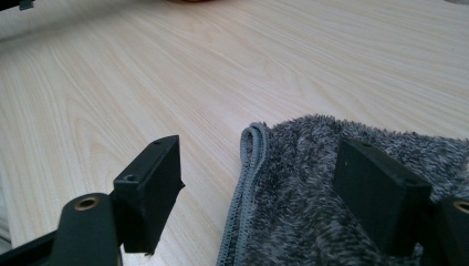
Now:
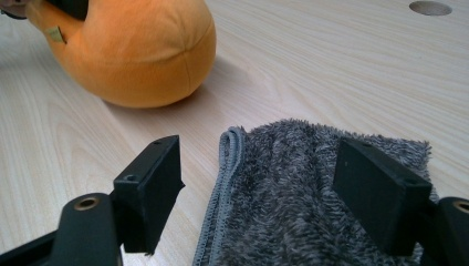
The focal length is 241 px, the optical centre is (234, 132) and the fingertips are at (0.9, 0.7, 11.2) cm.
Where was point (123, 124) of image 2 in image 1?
[140, 119]
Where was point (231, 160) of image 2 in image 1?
[255, 157]
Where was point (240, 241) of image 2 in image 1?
[267, 242]
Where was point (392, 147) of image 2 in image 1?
[428, 146]
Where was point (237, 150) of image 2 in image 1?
[260, 146]
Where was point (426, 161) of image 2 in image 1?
[468, 161]
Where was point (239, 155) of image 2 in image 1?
[263, 152]
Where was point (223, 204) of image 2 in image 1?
[247, 203]
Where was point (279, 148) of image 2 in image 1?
[304, 145]
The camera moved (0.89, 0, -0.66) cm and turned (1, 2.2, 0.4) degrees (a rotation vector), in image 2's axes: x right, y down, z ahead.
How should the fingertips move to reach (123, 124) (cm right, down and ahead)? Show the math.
In image 1: (140, 119)
Lens distortion: small
Corrected for the turn = (140, 119) rotated by (-1, -2.2, -0.4) degrees = (129, 124)
Disparity in x = 129 − 123 = 6 px, too small to triangulate
Depth by eye ≈ 21.8 cm
Right of the camera = (x − centre x) × depth / focal length = (123 − 234) × 21.8 / 241 = -10.0 cm
Down from the camera = (y − centre y) × depth / focal length = (124 − 132) × 21.8 / 241 = -0.7 cm
From the fingertips = (right, down, depth) − fingertips = (-10.0, -0.7, 21.8) − (0.9, 0.7, 11.2) = (-10.9, -1.4, 10.6) cm
Between the fingers? no
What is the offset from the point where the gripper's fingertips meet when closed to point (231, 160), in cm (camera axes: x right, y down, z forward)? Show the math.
In image 1: (255, 157)
Lens distortion: small
Corrected for the turn = (255, 157) rotated by (-1, -2.2, -0.4) degrees = (246, 161)
Disparity in x = 246 − 231 = 15 px
Pixels from centre = 246 − 234 = 12 px
Depth = (focal length × move right − pixels from centre × move ahead) / disparity = (241 × 0.89 − 12 × (-0.66)) / 15 = (214.49 − (-7.92)) / 15 = 222.41 / 15 = 14.8 cm
Right of the camera = (x − centre x) × depth / focal length = (231 − 234) × 14.8 / 241 = -0.2 cm
Down from the camera = (y − centre y) × depth / focal length = (160 − 132) × 14.8 / 241 = 1.7 cm
From the fingertips = (right, down, depth) − fingertips = (-0.2, 1.7, 14.8) − (0.9, 0.7, 11.2) = (-1.1, 1.0, 3.6) cm
Between the fingers? no
